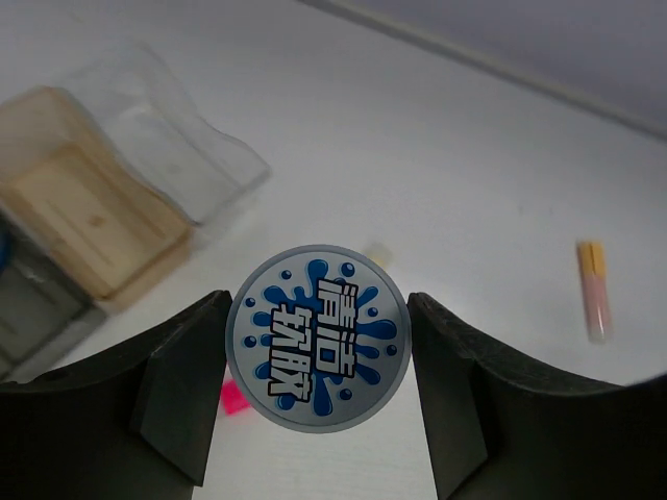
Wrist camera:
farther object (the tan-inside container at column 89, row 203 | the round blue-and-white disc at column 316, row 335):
the tan-inside container
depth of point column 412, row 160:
18.4 inches
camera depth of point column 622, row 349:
18.1 inches
